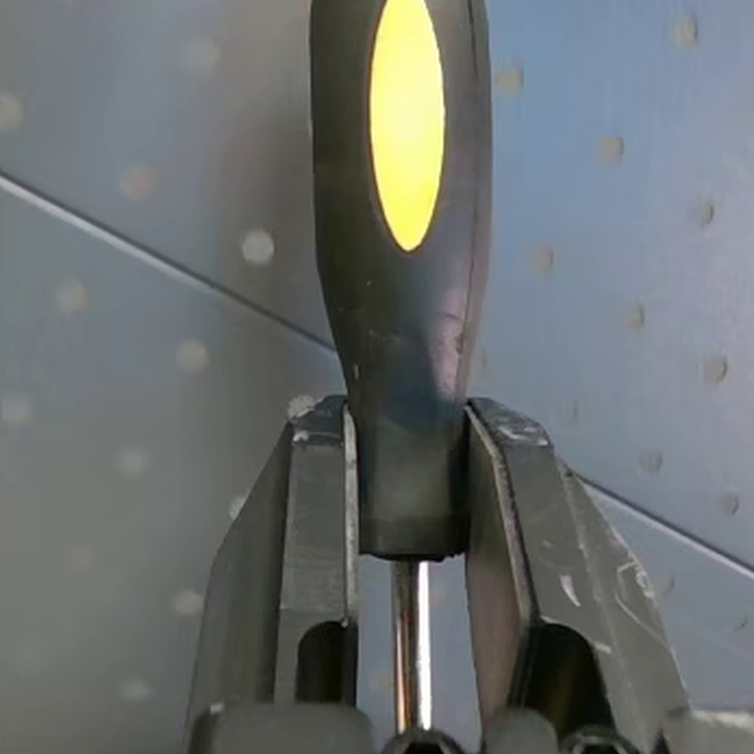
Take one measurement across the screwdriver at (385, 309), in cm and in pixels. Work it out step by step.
True size ≈ 2.1 cm
Opposite edges: (327, 309), (479, 309)
Size in pixels = 479 - 327 = 152 px
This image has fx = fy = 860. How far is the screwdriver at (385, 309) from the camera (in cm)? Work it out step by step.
Depth = focal length * true size / size in pixels = 860 * 2.1 / 152 = 11.9 cm
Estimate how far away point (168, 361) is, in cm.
16.6
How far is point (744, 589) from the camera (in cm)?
20.8
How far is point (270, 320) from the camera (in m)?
0.167
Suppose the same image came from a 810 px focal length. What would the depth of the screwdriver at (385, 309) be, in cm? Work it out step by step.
Depth = focal length * true size / size in pixels = 810 * 2.1 / 152 = 11.2 cm
